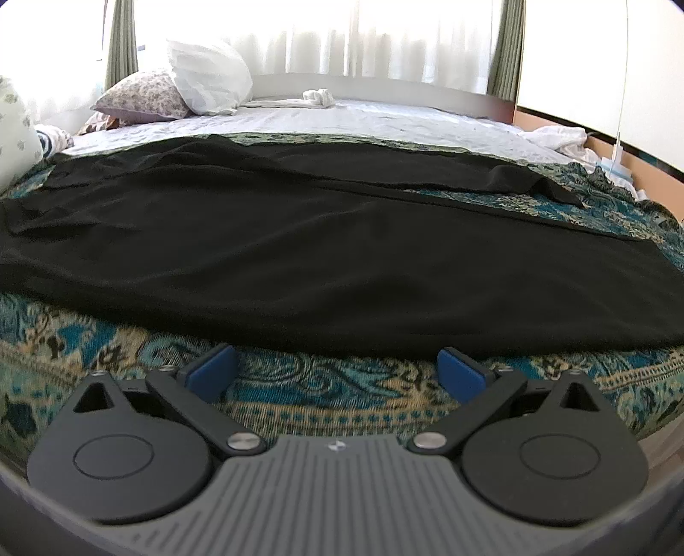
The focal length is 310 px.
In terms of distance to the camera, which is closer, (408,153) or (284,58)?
(408,153)

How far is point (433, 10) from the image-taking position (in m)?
1.225

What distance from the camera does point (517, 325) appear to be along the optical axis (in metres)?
0.169

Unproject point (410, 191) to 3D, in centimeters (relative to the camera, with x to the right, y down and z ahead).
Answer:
(8.2, -9.2, 35.1)

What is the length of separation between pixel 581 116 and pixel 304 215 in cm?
131.0

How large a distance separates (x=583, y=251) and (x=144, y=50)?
6.828 feet

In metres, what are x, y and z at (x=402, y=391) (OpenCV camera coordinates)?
(0.029, 0.054, 0.136)

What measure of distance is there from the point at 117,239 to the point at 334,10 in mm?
1670

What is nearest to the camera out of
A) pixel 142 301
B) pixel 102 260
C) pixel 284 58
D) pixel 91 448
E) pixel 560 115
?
pixel 91 448

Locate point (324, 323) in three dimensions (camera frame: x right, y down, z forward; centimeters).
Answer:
(-0.7, 2.7, 16.7)

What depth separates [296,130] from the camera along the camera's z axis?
665 mm

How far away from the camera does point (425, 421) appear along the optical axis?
11.9 cm

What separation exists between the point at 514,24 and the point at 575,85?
651 mm

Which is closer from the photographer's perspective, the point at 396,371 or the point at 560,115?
the point at 396,371

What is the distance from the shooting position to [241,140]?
54.4 centimetres

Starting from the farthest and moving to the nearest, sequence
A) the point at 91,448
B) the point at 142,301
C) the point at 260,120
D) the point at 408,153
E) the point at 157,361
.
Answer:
1. the point at 260,120
2. the point at 408,153
3. the point at 142,301
4. the point at 157,361
5. the point at 91,448

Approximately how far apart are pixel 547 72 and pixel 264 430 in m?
1.686

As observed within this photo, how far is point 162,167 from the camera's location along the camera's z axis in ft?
1.086

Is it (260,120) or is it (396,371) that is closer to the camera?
(396,371)

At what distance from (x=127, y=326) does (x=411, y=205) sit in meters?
0.265

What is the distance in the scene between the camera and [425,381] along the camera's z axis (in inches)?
5.56

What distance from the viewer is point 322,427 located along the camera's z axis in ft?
0.388

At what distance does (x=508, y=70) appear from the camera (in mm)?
1318
